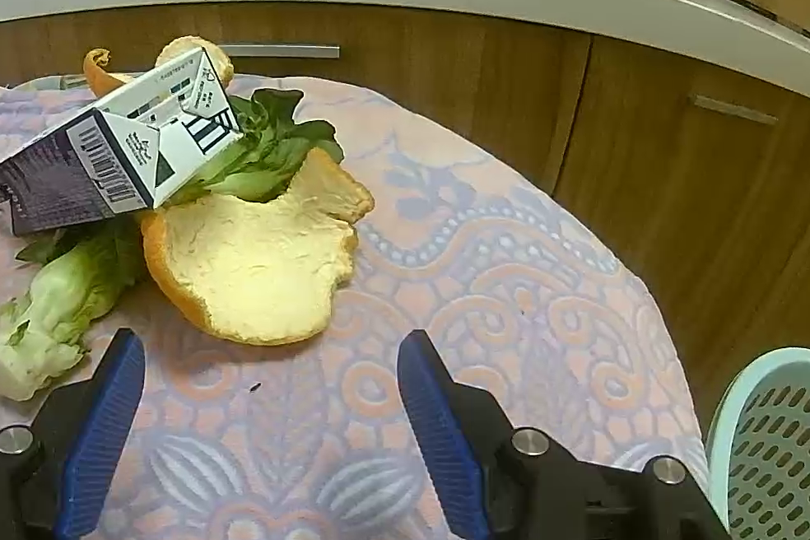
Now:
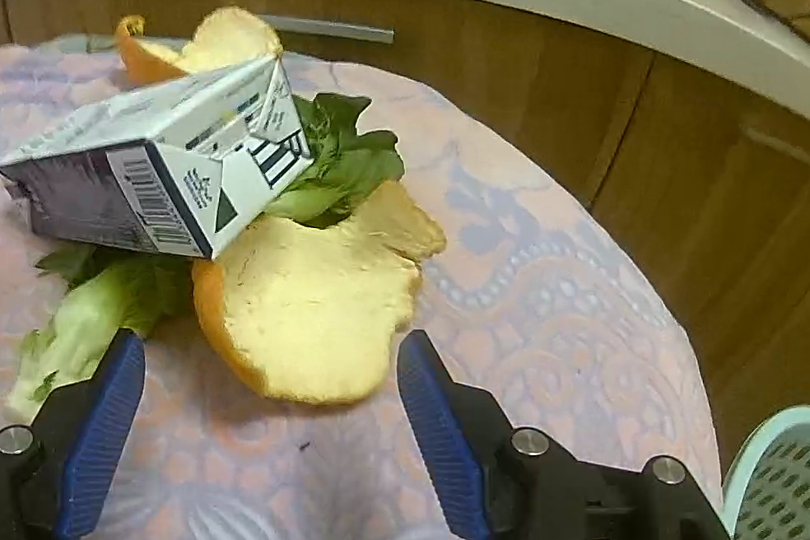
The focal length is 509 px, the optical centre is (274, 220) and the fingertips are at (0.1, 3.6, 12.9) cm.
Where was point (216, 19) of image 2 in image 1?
[173, 47]
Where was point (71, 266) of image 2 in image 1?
[45, 249]
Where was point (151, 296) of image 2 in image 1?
[115, 268]
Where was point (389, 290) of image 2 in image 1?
[328, 250]
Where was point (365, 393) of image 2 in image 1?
[308, 336]
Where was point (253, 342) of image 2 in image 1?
[204, 299]
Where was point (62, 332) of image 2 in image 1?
[35, 298]
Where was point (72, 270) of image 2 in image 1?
[46, 252]
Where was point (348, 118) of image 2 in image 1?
[284, 111]
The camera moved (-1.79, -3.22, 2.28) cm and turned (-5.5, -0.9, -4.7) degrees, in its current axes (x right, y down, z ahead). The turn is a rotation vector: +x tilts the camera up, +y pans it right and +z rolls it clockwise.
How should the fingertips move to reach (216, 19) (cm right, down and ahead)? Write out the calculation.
Same point in image 1: (173, 47)
Lens distortion: small
Without the rotation = (173, 47) rotated by (5.5, 0.9, 4.7) degrees = (195, -17)
Shift in y = -17 − 19 = -36 px
Pixels from centre = -17 − 220 = -237 px
Depth = (focal length × move down − pixels from centre × move ahead) / shift = (509 × (-3.22) − (-237) × 2.28) / (-36) = (-1638.98 − (-540.36)) / (-36) = -1098.62 / (-36) = 30.5 cm
Right of the camera ≈ -3.7 cm
Down from the camera ≈ -12.9 cm
Offset = (right, down, depth) − fingertips = (-3.7, -12.9, 30.5) − (0.1, 3.6, 12.9) = (-3.8, -16.5, 17.6) cm
Between the fingers? no
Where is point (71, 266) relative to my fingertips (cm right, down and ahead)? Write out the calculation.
Same point in image 1: (45, 249)
Lens distortion: large, but it has little effect on this depth
Without the rotation = (45, 249) rotated by (5.5, 0.9, 4.7) degrees = (55, 182)
Shift in y = 182 − 266 = -84 px
Pixels from centre = 182 − 220 = -38 px
Depth = (focal length × move down − pixels from centre × move ahead) / shift = (509 × (-3.22) − (-38) × 2.28) / (-84) = (-1638.98 − (-86.64)) / (-84) = -1552.34 / (-84) = 18.5 cm
Right of the camera ≈ -7.9 cm
Down from the camera ≈ 1.8 cm
Offset = (right, down, depth) − fingertips = (-7.9, 1.8, 18.5) − (0.1, 3.6, 12.9) = (-8.0, -1.8, 5.6) cm
Between the fingers? no
